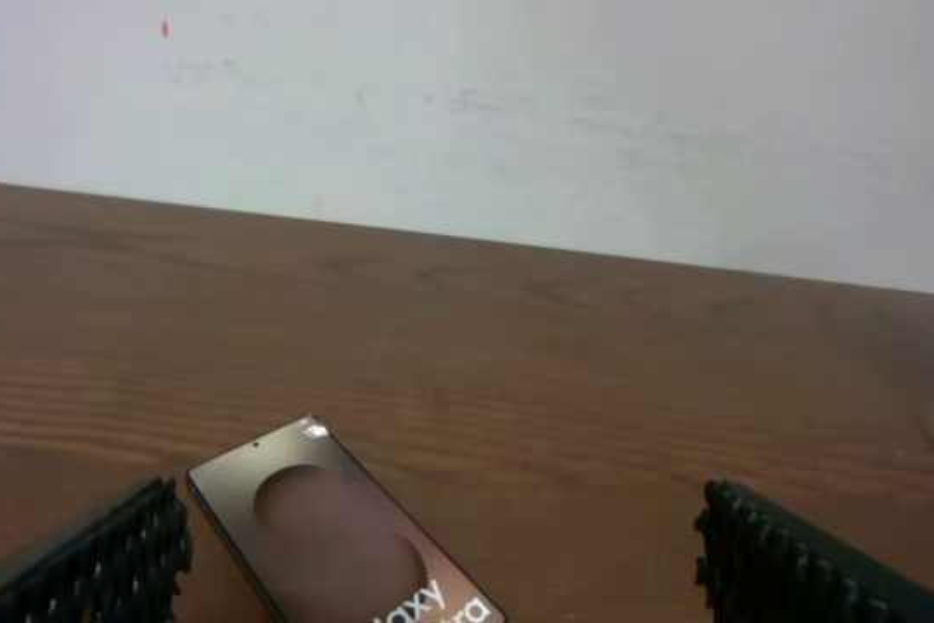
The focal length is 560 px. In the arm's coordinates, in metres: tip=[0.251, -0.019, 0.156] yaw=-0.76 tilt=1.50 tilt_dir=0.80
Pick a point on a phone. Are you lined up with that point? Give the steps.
Phone: pixel (343, 563)
Going straight down, the gripper lands: below the image
Offset right in the image ≈ -0.023 m
Offset up in the image ≈ 0.102 m
Image right, in the arm's axes = (cos(yaw), sin(yaw)) = (cos(-0.76), sin(-0.76)) = (0.725, -0.689)
Image up, in the arm's axes = (-sin(yaw), cos(yaw)) = (0.689, 0.725)
Move = offset right × image right + offset up × image up = -0.023 × (0.725, -0.689) + 0.102 × (0.689, 0.725) = (0.054, 0.090) m
Goal = tip + move = (0.251, -0.019) + (0.054, 0.090) = (0.305, 0.071) m
Length of the move = √(0.054² + 0.090²) = 0.105 m
Lined up (within 0.02 m)? 0.105 ≥ 0.02, so no
